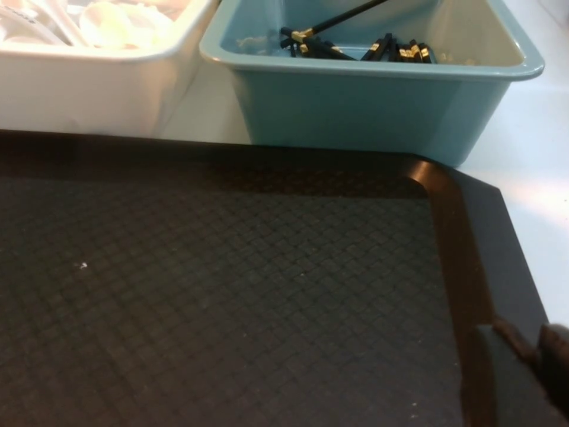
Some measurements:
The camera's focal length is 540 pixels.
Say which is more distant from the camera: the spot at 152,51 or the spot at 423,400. The spot at 152,51.
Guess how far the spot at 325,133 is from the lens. Roughly 39.7 centimeters.
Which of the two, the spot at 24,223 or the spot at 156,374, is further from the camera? The spot at 24,223.
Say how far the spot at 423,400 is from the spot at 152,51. Roughly 27.0 centimeters.
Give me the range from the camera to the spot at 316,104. Roughly 37.1 centimeters.
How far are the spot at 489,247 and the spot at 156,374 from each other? Roughly 18.1 centimeters.
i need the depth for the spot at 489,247 Roughly 28.1 centimeters.
